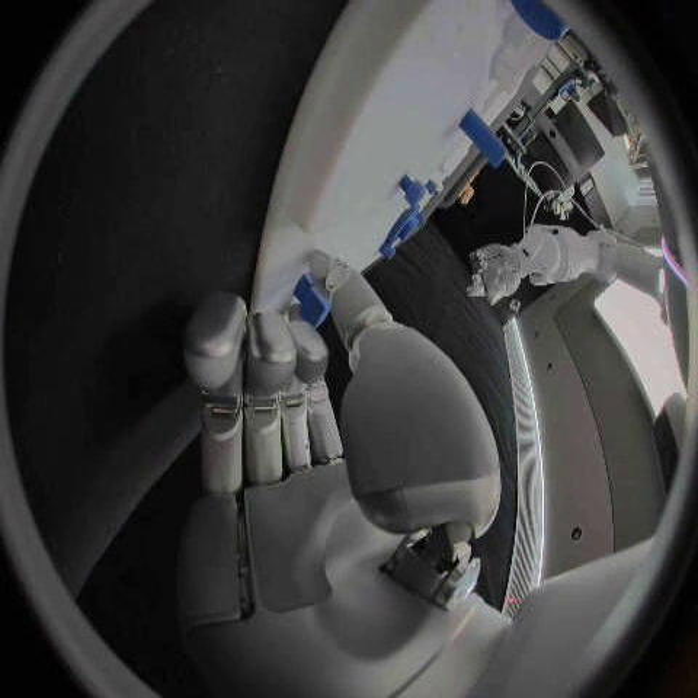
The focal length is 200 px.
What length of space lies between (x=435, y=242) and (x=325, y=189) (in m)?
2.435

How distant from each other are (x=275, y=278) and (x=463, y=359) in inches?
65.26

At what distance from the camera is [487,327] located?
2.027 m

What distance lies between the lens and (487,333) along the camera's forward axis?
1969 mm

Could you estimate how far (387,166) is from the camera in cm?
6.9

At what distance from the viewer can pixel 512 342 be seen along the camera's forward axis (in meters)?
2.340

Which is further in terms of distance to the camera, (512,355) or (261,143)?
(512,355)

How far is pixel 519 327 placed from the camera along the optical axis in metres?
2.331

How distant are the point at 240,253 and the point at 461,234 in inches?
121.66

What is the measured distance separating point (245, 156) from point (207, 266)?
0.033 metres

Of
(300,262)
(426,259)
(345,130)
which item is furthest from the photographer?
(426,259)

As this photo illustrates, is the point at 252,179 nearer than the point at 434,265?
Yes

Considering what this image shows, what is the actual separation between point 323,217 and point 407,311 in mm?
1245

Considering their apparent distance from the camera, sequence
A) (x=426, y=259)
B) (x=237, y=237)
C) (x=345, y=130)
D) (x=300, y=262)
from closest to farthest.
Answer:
(x=345, y=130)
(x=237, y=237)
(x=300, y=262)
(x=426, y=259)

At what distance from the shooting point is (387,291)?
118.4 centimetres

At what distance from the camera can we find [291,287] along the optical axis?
12.9 cm

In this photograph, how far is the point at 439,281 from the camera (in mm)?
1672

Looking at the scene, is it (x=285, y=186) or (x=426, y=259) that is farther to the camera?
(x=426, y=259)

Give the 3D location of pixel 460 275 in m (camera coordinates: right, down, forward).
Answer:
(1.415, -0.717, 2.073)

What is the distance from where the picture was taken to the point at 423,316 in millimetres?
1306

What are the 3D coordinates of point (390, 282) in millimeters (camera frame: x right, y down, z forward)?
(308, -348, 1235)

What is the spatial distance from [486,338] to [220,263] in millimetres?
2474

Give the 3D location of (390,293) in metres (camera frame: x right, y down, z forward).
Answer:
(0.296, -0.284, 1.194)
